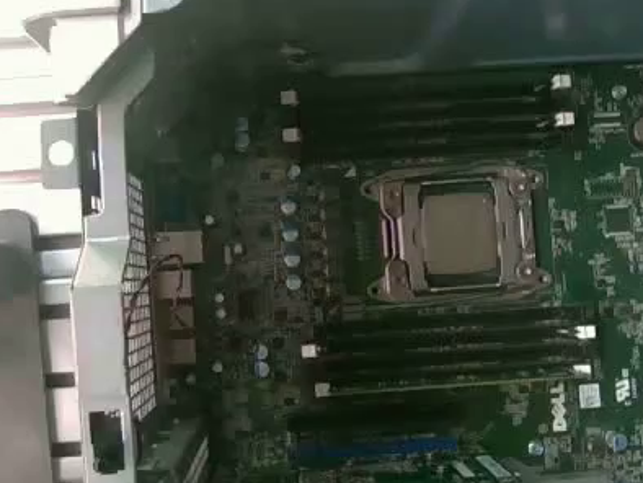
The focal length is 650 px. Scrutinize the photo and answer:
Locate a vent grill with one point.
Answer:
(128, 297)

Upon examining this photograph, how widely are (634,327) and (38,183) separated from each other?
348 mm

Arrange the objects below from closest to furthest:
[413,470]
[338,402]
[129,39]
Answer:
1. [129,39]
2. [413,470]
3. [338,402]

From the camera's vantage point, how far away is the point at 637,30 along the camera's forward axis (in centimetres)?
32.8

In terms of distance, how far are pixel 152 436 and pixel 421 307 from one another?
0.16 m

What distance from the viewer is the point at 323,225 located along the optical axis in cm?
35.5

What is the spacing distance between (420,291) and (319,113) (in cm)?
11.3

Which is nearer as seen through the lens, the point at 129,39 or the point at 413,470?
the point at 129,39

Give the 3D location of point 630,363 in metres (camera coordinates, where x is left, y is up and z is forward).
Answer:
(-0.173, -0.068, 0.365)

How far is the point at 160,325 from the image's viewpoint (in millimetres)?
326

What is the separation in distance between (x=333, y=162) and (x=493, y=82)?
0.10 m

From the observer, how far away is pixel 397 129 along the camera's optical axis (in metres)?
0.36

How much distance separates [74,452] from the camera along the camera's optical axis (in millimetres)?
361

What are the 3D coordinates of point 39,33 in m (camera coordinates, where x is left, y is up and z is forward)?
(0.096, 0.071, 0.218)

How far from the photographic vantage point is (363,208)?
1.181 ft

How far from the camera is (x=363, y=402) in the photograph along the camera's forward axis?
0.35 m

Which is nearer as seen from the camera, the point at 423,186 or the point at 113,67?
the point at 113,67

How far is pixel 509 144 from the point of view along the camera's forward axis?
1.197 ft
